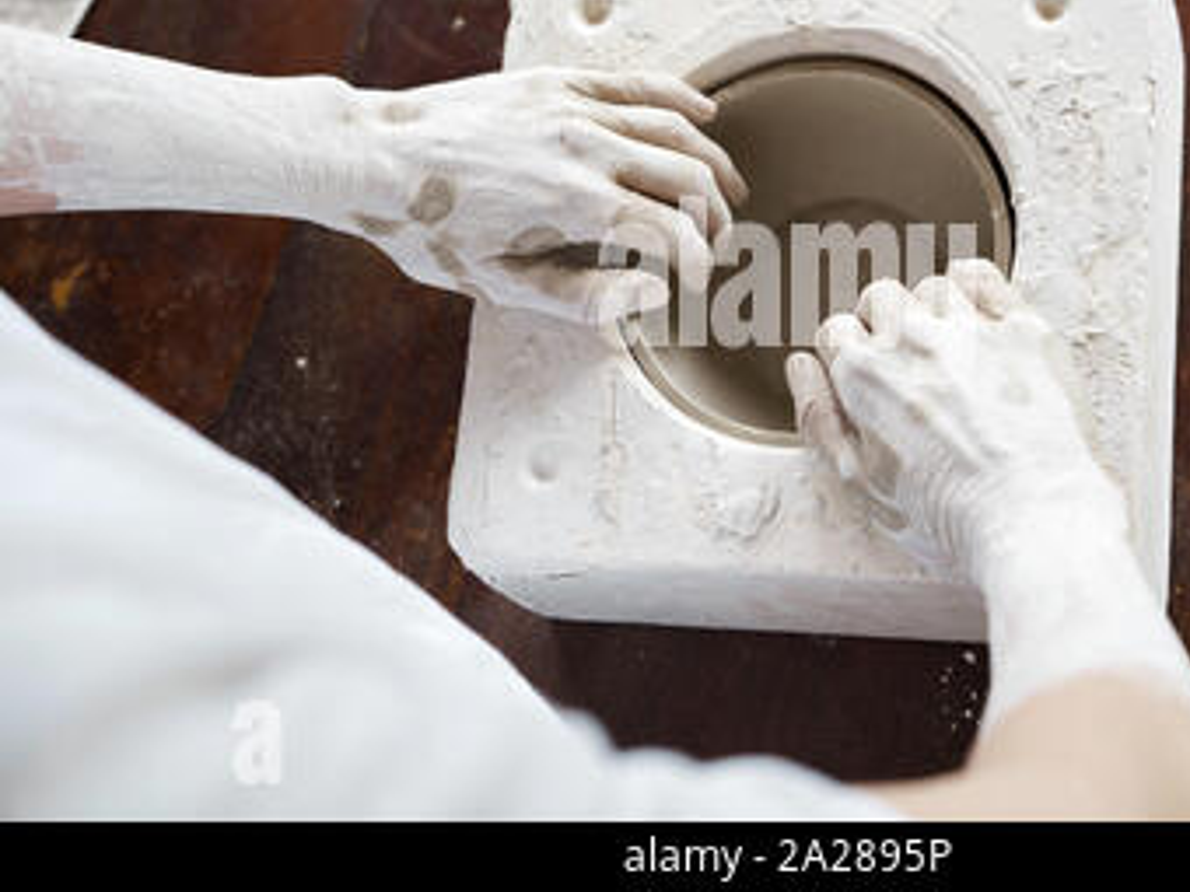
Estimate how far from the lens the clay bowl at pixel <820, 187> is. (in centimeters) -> I'd say 96.2 cm.
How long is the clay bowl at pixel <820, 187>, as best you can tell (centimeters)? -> I'd guess 18.7 cm.
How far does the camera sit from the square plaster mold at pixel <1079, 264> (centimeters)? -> Maybe 79.9 cm.
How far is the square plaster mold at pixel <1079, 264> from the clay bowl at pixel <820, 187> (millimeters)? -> Straight line: 196 mm.
